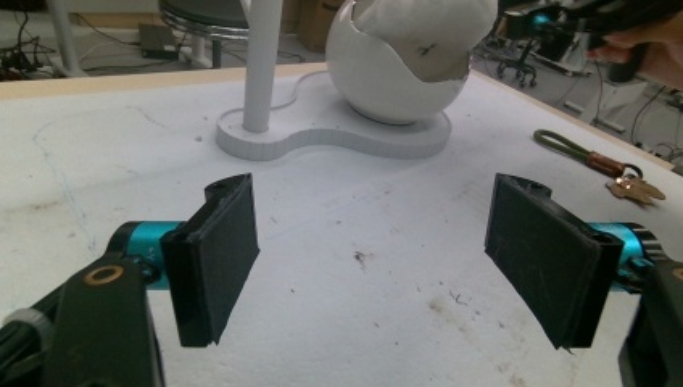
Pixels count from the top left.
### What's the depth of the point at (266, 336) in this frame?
~161 mm.

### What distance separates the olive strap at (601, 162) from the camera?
~403 mm.

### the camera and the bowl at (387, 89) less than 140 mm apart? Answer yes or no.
No.

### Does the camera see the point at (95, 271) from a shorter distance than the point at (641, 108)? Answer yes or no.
Yes.

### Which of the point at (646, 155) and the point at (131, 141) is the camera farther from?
The point at (646, 155).

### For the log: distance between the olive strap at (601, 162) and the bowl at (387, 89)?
~290 mm.

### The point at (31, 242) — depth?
~170 mm.

